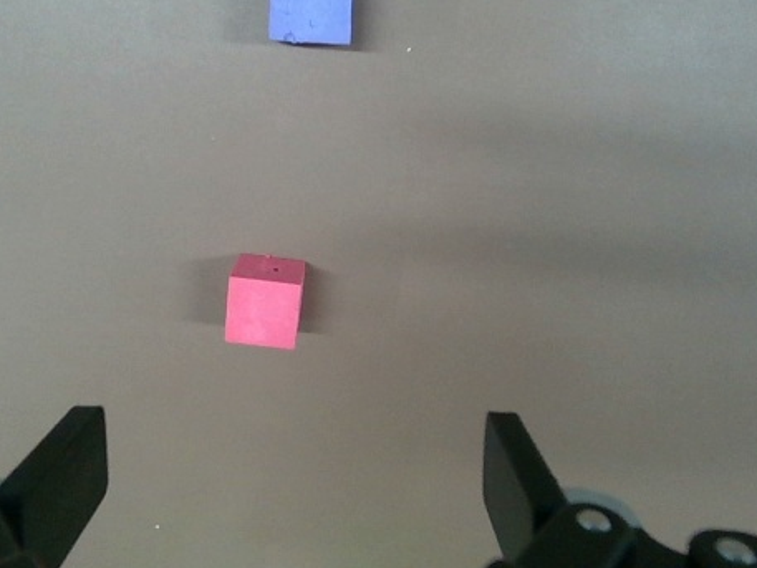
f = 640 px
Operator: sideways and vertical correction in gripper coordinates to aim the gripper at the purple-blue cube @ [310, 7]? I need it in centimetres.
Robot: Left by 1.0 cm, up by 18.1 cm
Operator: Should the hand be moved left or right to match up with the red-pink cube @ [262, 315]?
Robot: Left
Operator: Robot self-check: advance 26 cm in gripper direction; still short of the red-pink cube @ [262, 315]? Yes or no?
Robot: Yes
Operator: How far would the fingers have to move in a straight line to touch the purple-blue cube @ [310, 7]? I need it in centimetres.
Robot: 37.6 cm
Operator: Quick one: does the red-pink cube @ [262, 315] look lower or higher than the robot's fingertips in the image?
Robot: Higher
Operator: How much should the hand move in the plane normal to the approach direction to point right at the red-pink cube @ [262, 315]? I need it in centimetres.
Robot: Left by 5.2 cm, down by 6.2 cm
